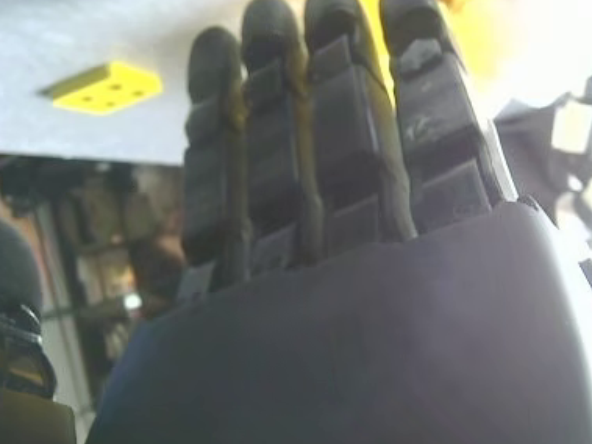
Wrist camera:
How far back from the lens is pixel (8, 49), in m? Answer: 0.189 m
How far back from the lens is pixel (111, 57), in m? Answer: 0.223 m
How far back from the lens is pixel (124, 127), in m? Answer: 0.331 m
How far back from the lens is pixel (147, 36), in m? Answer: 0.213 m
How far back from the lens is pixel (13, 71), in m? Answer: 0.208 m
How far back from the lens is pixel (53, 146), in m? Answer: 0.326 m
